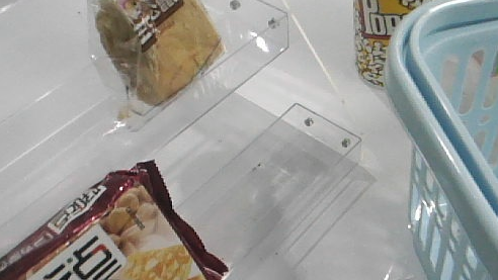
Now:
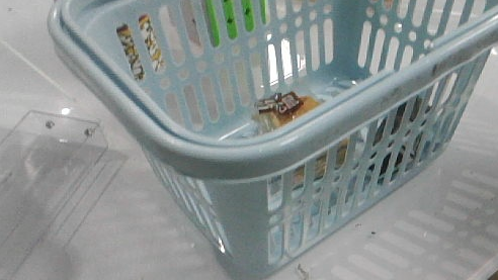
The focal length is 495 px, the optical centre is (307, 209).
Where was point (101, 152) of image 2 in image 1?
[351, 166]
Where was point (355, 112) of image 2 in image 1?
out of view
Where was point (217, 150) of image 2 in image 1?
out of view
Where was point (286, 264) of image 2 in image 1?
out of view
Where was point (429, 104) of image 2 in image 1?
out of view
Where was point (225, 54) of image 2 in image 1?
out of view
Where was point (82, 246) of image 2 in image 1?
[312, 273]
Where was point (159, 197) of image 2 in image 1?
[401, 242]
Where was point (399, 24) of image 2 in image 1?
out of view
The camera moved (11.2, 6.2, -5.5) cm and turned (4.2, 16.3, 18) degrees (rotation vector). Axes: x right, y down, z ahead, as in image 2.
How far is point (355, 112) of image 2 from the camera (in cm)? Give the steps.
In image 1: out of view, so can't triangulate
Depth by eye ≈ 28.2 cm
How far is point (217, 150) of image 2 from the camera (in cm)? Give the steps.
In image 1: out of view, so can't triangulate
Depth by eye ≈ 25.2 cm
